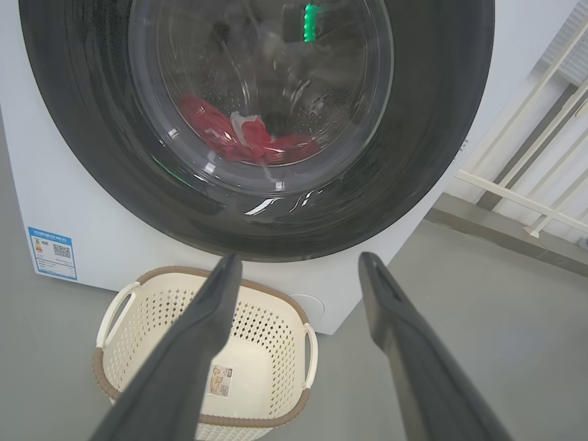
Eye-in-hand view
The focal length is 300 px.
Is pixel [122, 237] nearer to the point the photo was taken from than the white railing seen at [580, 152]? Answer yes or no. Yes.
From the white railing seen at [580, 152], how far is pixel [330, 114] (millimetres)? Roughly 1628 millimetres.
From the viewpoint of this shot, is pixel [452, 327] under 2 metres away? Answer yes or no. Yes.
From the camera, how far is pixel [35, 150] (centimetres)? Roughly 39.2 centimetres.
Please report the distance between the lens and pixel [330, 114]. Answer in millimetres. Roughly 425 millimetres.
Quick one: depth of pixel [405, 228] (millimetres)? Roughly 485 millimetres.
